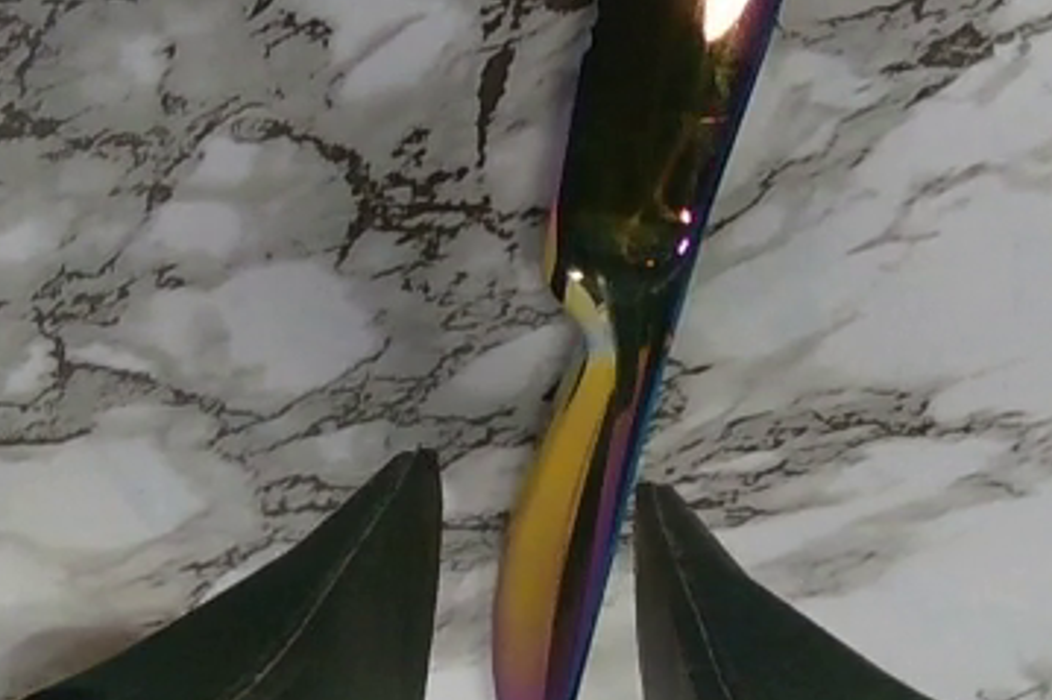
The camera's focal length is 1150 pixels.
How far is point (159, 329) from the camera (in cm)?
15.1
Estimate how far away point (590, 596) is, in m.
0.181
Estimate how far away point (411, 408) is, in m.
0.163
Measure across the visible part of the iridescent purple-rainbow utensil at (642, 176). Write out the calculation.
Real size ≈ 1.8 cm
Opposite edges: (567, 154), (713, 197)
Size in pixels = sqrt((713 - 567)^2 + (197 - 154)^2) = 152 px
